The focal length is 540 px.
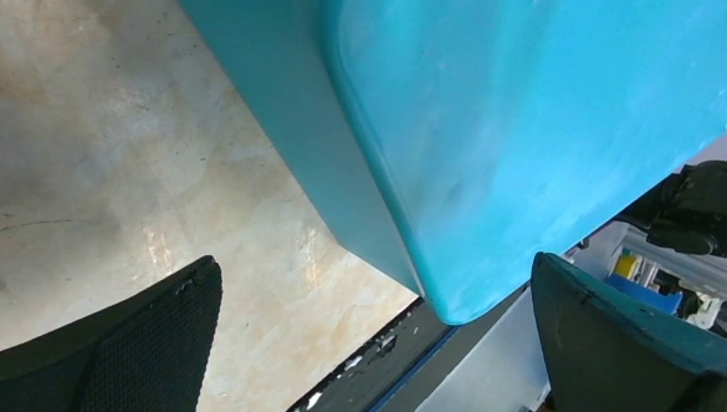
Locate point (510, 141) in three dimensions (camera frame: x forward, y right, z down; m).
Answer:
(0.152, 0.042, -0.018)

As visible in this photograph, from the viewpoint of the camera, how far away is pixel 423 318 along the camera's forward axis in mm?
364

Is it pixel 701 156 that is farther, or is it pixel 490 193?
pixel 701 156

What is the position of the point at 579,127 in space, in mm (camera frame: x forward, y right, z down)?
(167, 68, -25)

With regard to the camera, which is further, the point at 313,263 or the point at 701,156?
the point at 701,156

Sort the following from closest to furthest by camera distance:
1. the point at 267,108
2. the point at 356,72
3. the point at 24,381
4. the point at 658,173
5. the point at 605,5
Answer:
the point at 24,381 < the point at 356,72 < the point at 605,5 < the point at 267,108 < the point at 658,173

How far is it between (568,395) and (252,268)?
0.422 ft

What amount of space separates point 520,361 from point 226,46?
1.970 feet

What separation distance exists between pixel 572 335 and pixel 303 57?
0.273 feet

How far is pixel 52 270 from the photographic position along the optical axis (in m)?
0.147

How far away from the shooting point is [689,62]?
0.177m

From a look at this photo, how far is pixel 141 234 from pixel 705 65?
0.197 m

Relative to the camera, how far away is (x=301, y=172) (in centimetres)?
18.9

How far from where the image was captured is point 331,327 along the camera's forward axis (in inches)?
10.93

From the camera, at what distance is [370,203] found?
15.6cm

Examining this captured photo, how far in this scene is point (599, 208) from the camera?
8.62 inches

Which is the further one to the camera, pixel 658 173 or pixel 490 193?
pixel 658 173

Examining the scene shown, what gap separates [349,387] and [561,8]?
257 millimetres

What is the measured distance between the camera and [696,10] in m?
0.158

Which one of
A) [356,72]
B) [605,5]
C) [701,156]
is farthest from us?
[701,156]

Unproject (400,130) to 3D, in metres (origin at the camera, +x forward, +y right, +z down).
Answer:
(0.126, 0.009, -0.018)

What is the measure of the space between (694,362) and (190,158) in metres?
0.139

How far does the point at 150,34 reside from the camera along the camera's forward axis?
13.9cm
